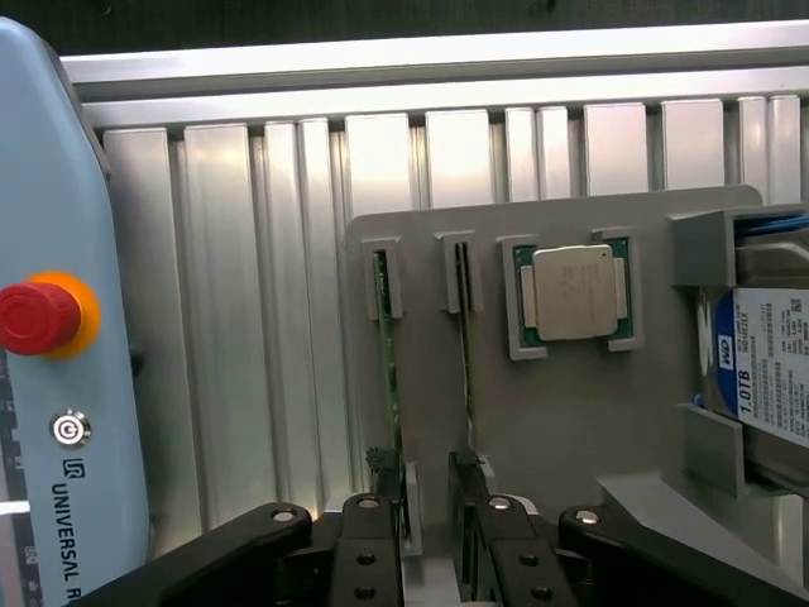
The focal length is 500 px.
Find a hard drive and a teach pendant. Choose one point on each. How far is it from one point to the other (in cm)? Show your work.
Hard drive: at (770, 367), depth ≈ 19.7 cm
Teach pendant: at (51, 443), depth ≈ 21.5 cm
Difference across the image ≈ 30.3 cm
Depth difference = 21.5 - 19.7 = 1.8 cm
Distance = √(difference across the image² + depth difference²) = √(30.3² + 1.8²) = 30.4 cm
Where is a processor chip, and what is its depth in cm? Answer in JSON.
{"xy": [574, 294], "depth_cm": 23.1}
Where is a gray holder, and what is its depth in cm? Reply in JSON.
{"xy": [569, 417], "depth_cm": 24.9}
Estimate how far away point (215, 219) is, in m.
0.248
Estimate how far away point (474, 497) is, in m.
0.116
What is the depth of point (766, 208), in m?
0.207
